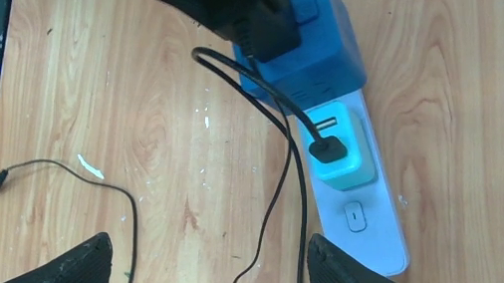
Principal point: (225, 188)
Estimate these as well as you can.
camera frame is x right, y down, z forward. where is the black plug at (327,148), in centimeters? (5.1, -2.0, 21.3)
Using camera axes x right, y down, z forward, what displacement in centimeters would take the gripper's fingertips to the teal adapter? (7.0, -2.8, 7.0)
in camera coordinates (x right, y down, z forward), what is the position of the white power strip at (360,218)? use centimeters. (8.1, 1.8, 25.8)
